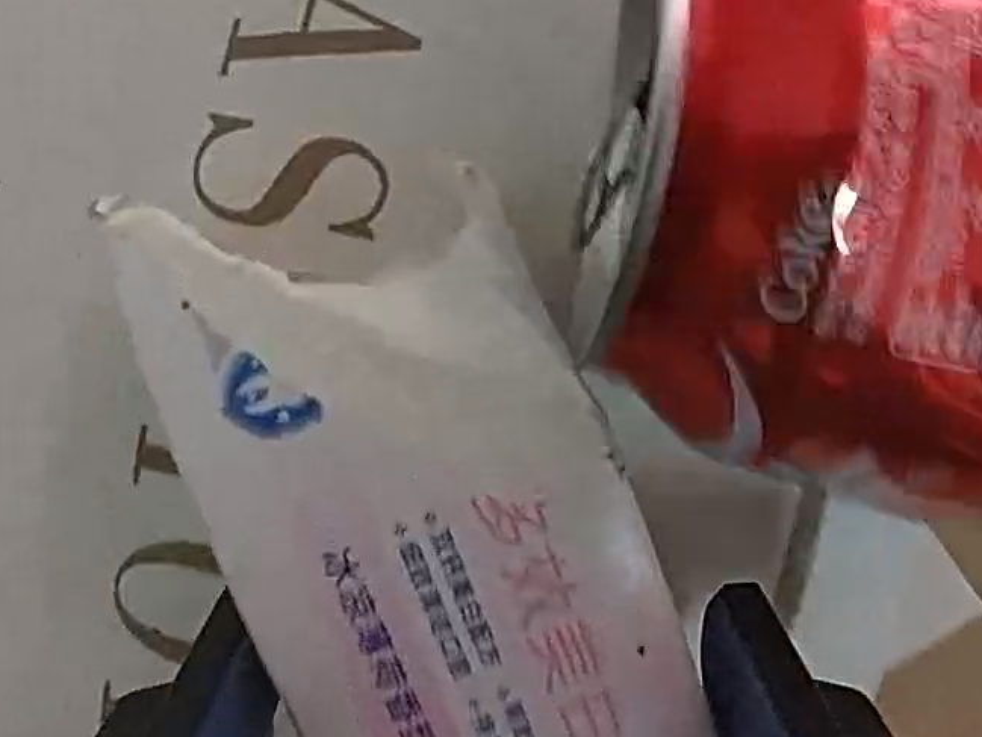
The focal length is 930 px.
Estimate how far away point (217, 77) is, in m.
0.138
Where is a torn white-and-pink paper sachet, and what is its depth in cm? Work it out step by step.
Location: (466, 621)
Endpoints: (248, 632), (624, 477)
Apparent span = √((624 − 248)² + (632 − 477)²) = 407 px
Real span ≈ 4.9 cm
Distance from the camera = focal length × real span ÷ apparent span = 930 × 4.9 ÷ 407 = 11.2 cm
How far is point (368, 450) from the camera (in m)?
0.107
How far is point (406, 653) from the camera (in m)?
0.108
